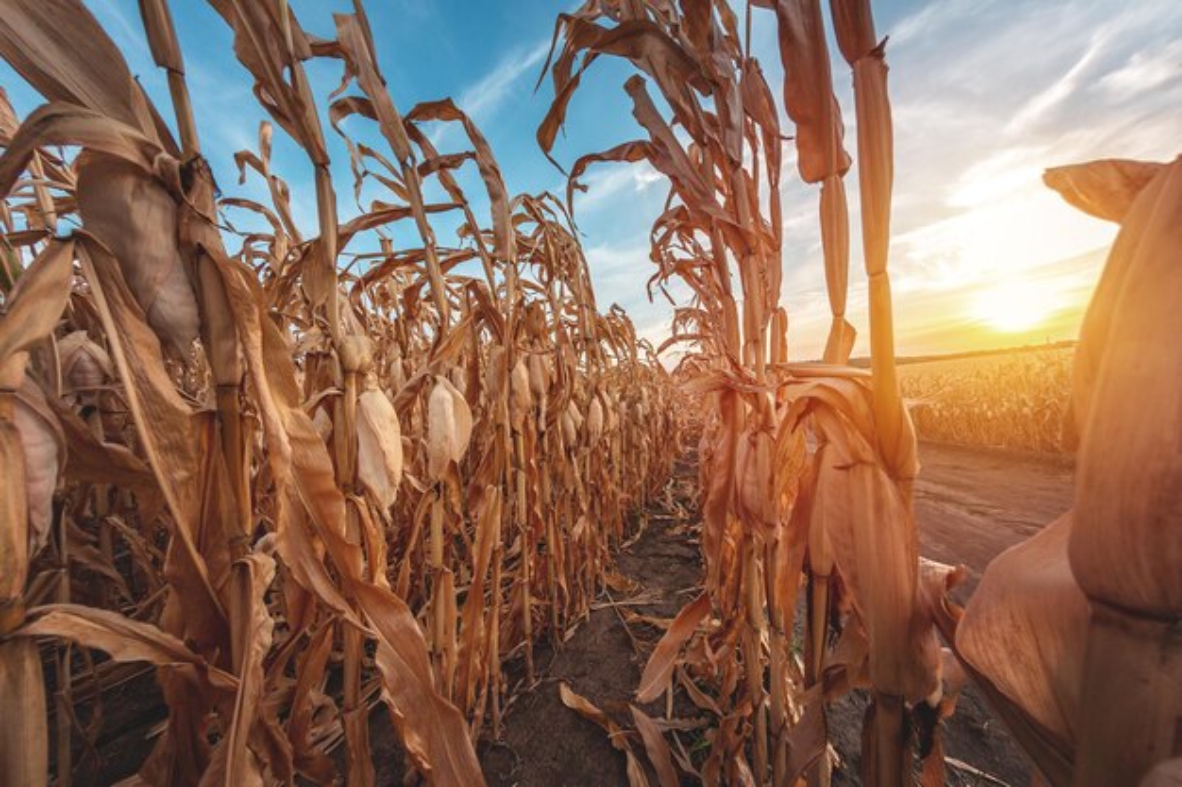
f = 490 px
### Pixel <348, 33> to the corn husk at <140, 242>, how far?
1. 7.6 cm 2. 16.5 cm 3. 35.9 cm
3

### Pixel <199, 291> to pixel <306, 459>, how far?
1. 34.5 cm 2. 11.6 cm 3. 6.7 cm 4. 20.0 cm
4

### the depth at the corn husk at <140, 242>?
1. 47.9 cm 2. 183.7 cm 3. 24.4 cm 4. 93.8 cm
1

### From this vantage point, how far off is pixel <199, 291>?
1. 49.7 cm 2. 88.2 cm
1

